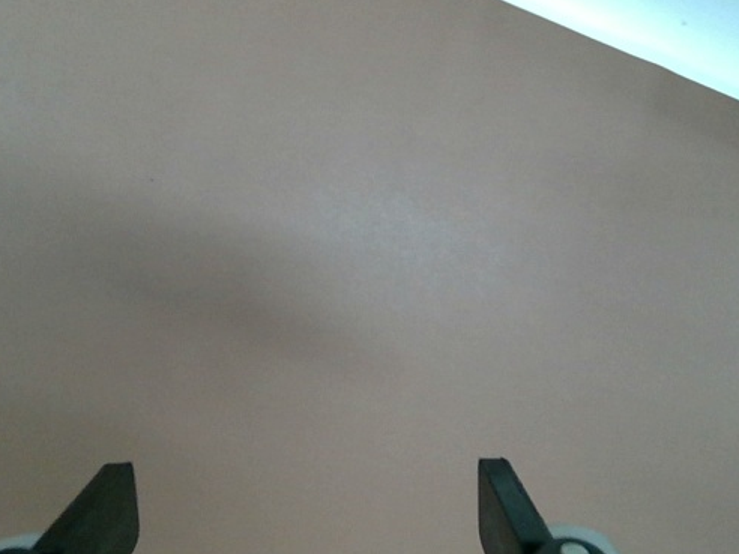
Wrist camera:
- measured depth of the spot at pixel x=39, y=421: 0.541m
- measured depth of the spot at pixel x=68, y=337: 0.539m
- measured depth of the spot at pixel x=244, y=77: 0.540m
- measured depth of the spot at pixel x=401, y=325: 0.573m
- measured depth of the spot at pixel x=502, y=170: 0.573m
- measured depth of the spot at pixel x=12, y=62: 0.517m
